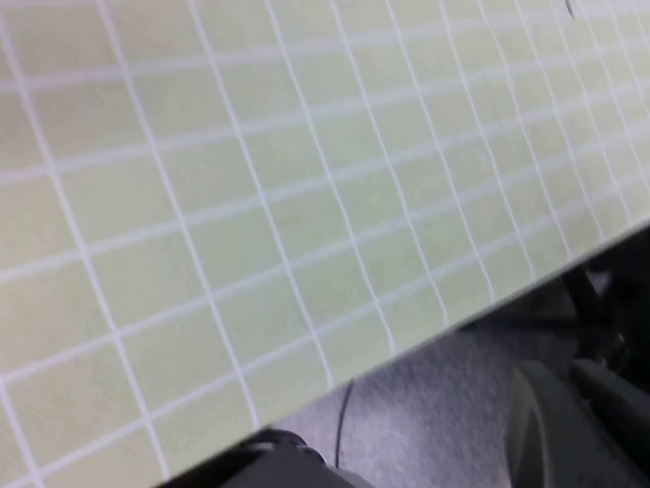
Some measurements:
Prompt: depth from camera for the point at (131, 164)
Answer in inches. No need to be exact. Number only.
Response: 12

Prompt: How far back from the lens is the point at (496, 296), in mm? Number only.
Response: 413

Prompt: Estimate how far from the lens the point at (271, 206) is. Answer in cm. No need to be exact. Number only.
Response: 33

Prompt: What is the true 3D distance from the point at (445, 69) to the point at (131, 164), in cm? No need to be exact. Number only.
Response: 24

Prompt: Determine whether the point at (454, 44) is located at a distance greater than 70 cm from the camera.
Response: no

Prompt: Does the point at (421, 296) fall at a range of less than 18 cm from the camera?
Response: no

